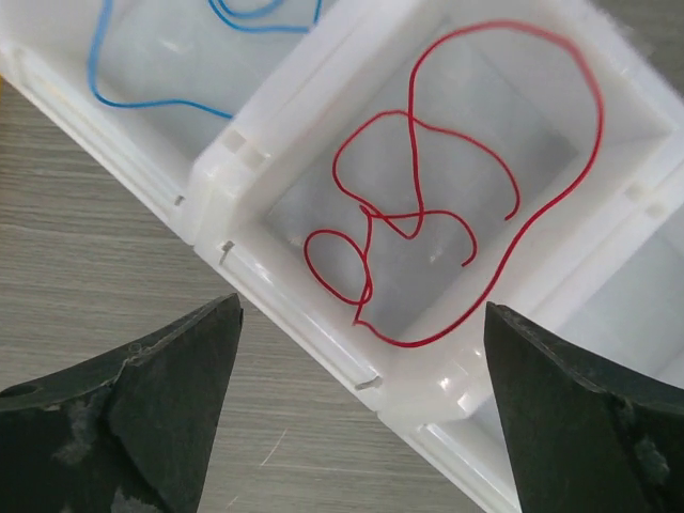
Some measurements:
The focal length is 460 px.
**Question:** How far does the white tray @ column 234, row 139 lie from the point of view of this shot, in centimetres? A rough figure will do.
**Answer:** Approx. 17 centimetres.

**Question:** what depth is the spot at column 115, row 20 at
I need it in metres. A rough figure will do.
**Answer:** Approx. 0.24 metres.

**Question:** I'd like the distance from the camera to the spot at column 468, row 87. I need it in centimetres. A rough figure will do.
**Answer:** Approx. 24 centimetres.

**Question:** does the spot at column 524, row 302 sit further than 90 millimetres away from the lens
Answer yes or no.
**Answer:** Yes.

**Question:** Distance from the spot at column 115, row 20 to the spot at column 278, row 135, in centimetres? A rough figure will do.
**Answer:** Approx. 13 centimetres.

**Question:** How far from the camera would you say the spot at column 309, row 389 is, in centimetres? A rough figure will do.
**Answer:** Approx. 26 centimetres.

